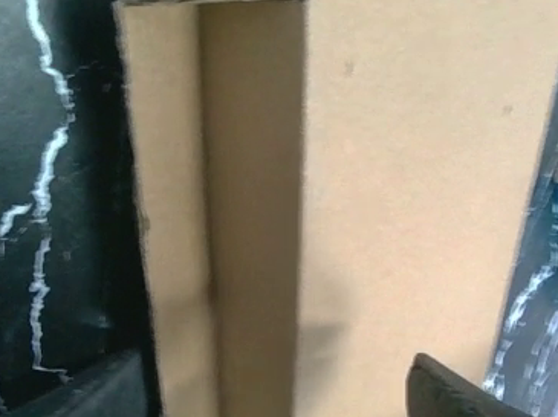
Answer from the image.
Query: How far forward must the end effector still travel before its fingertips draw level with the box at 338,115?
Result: 0.9 inches.
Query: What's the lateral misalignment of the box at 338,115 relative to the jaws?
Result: Right: 0.5 inches.
